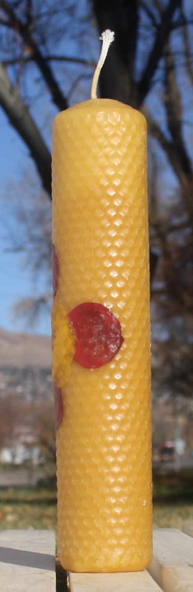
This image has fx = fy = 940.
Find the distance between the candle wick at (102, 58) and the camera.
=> The range from the camera to the candle wick at (102, 58) is 401 mm.
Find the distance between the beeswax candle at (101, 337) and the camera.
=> The camera sees the beeswax candle at (101, 337) at a depth of 387 mm.
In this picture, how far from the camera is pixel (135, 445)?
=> Measured from the camera, pixel (135, 445) is 387 mm away.
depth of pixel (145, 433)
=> Pixel (145, 433) sits 393 mm from the camera.
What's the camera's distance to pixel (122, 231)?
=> The estimated depth of pixel (122, 231) from the camera is 392 mm.
